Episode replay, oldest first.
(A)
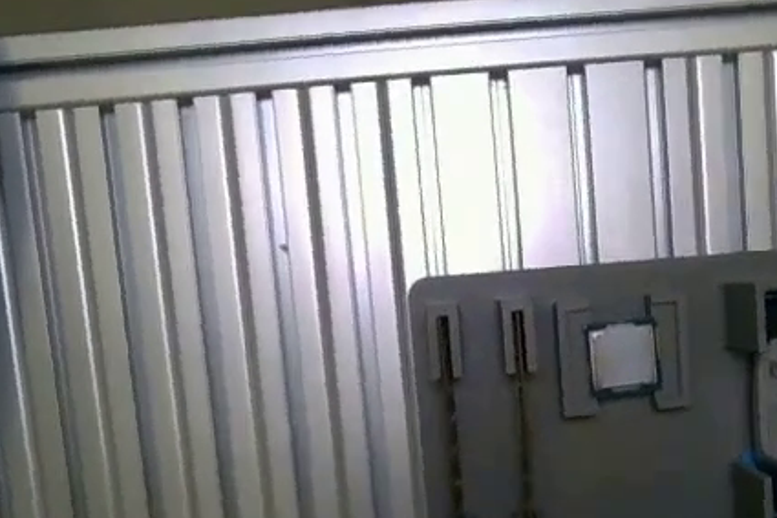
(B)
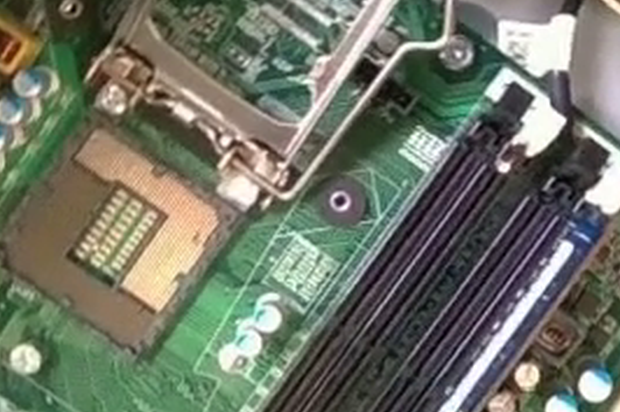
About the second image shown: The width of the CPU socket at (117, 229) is 1.6 in.
